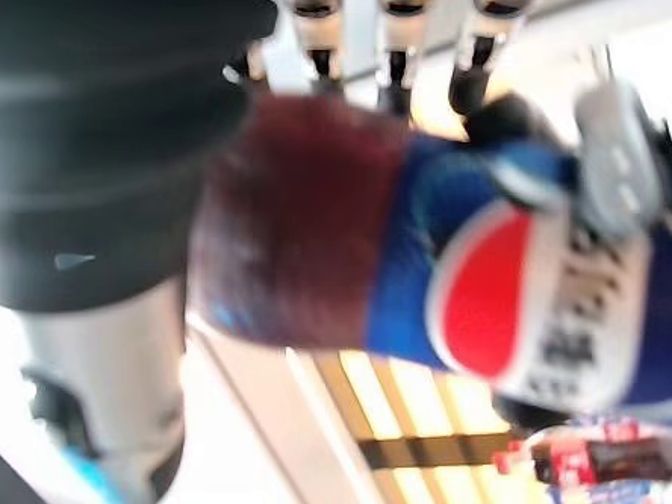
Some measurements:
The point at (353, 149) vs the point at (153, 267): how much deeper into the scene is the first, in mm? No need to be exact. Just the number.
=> 35
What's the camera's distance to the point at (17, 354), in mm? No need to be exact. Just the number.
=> 71
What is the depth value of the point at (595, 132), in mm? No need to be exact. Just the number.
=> 87
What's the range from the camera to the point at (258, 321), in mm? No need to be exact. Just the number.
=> 108
